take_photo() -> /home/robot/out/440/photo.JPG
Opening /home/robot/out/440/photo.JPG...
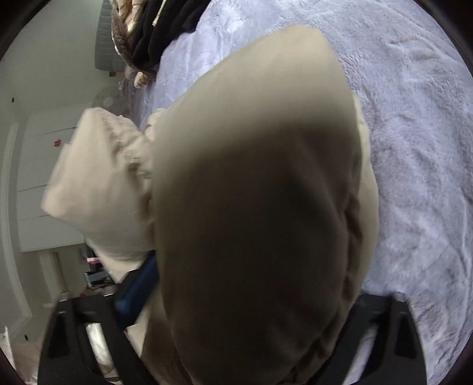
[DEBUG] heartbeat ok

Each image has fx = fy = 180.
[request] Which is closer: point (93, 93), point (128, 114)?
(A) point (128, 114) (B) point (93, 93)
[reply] B
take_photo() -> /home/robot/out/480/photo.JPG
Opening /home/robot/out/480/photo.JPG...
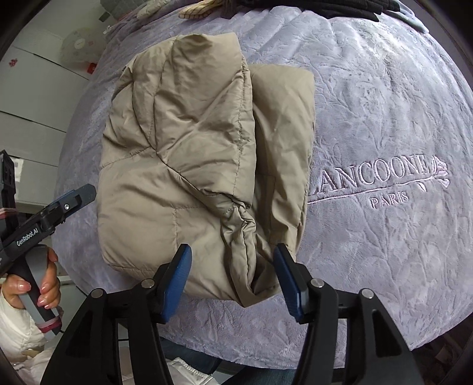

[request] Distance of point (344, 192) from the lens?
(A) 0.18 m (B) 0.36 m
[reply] A
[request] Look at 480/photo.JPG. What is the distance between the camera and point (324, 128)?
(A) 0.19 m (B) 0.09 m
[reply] A
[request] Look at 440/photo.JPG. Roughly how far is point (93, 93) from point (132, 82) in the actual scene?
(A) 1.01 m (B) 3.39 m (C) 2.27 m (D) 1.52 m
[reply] A
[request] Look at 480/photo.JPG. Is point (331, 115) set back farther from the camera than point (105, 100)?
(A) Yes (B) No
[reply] B
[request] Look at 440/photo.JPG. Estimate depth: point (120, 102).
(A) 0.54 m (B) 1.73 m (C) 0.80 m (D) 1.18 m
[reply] B
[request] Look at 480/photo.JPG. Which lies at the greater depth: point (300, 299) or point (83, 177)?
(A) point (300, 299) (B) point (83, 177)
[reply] B
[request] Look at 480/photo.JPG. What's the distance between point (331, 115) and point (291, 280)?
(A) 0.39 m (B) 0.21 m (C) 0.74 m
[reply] B
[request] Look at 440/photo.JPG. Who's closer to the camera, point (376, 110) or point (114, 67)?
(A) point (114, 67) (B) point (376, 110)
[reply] B
